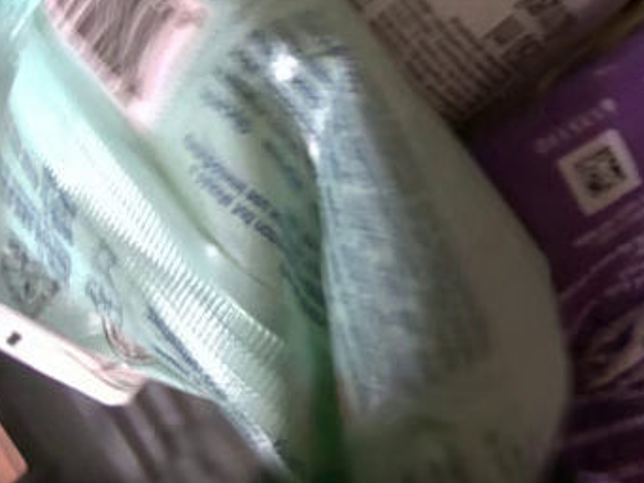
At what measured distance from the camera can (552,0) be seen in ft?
0.268

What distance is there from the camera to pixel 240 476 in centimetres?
20.2

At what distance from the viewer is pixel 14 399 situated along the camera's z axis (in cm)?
19.7

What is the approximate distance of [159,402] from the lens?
0.199 m

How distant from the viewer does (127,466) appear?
0.212 meters

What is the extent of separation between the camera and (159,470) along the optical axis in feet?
0.691

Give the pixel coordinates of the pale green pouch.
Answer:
[229, 202]
